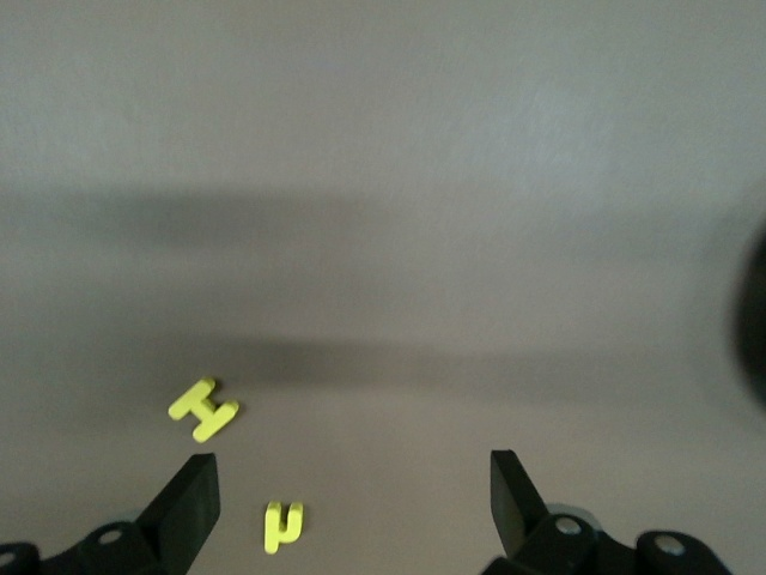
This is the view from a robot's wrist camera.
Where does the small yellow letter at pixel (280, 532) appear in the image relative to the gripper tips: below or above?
below
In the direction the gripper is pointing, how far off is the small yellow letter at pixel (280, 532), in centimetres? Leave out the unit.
12.3
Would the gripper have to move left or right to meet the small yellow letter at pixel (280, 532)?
left
